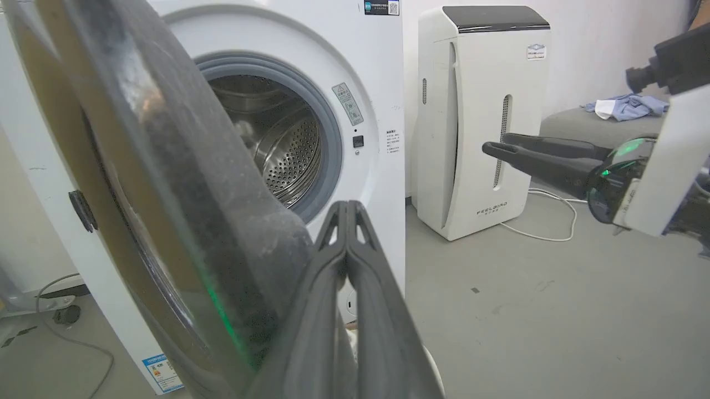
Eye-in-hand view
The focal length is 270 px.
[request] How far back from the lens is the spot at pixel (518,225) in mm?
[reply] 1012 mm
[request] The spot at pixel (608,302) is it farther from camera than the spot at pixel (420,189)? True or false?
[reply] false
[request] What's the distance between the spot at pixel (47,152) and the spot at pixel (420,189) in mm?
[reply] 999 mm
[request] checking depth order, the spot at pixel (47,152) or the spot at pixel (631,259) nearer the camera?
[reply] the spot at pixel (47,152)
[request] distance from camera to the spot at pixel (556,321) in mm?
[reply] 643 mm
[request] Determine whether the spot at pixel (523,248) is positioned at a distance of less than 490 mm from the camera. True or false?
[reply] false
